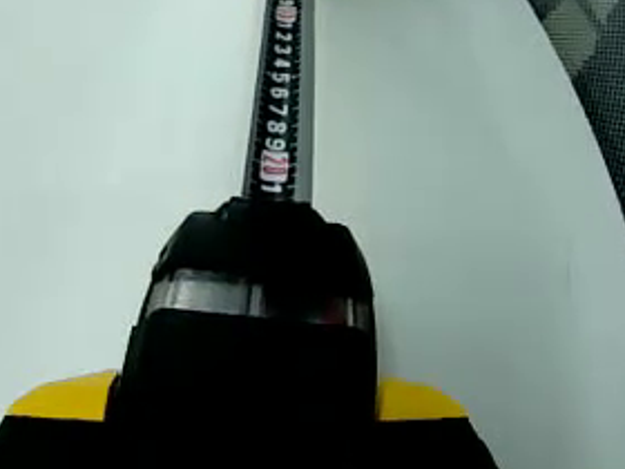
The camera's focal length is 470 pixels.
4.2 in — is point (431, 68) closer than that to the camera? no
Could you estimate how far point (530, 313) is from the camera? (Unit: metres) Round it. 0.17 m
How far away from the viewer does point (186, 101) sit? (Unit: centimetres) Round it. 21 cm
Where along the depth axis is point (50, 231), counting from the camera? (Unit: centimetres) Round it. 17 cm
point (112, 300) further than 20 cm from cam no
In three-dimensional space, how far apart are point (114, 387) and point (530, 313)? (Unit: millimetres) 148 mm
